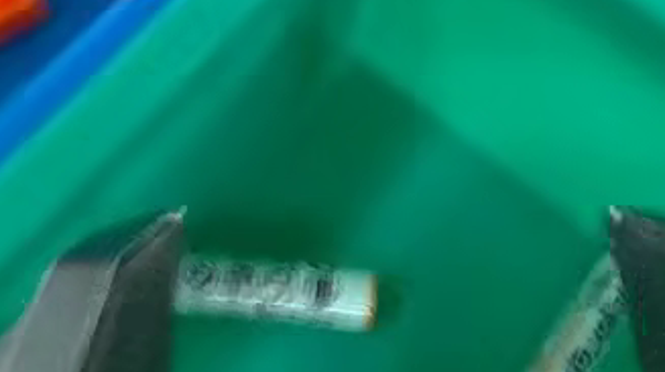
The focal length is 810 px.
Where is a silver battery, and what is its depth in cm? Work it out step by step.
Pixel: (214, 285)
Edge pixels: (274, 318), (279, 266)
Span in the image = √((279 − 274)² + (318 − 266)²) = 52 px
Physical span ≈ 1.2 cm
Distance from the camera = focal length × physical span / span in the image = 810 × 1.2 / 52 = 18.7 cm
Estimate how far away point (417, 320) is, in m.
0.197
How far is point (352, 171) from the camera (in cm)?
20.5
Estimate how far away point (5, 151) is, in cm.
13.0
